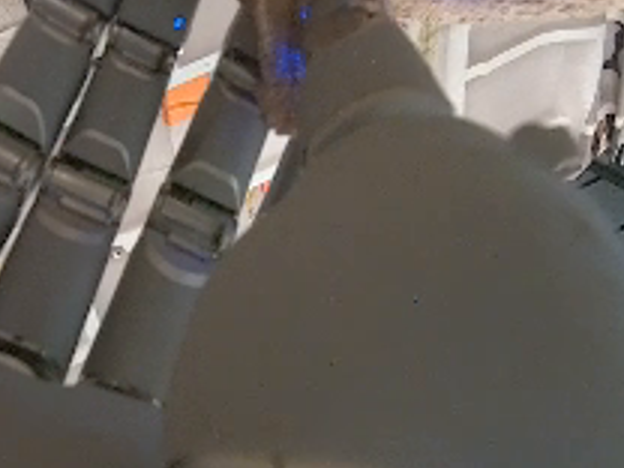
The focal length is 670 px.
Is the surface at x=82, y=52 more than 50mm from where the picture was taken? yep
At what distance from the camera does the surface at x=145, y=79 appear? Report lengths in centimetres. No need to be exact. Depth: 13cm.
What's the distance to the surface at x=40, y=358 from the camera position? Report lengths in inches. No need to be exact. 4in from the camera.
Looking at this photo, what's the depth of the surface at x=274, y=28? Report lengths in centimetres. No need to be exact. The camera is 13cm from the surface at x=274, y=28.
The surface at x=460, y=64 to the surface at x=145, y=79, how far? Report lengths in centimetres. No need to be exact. My estimate is 85cm.
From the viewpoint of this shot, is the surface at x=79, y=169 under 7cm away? nope
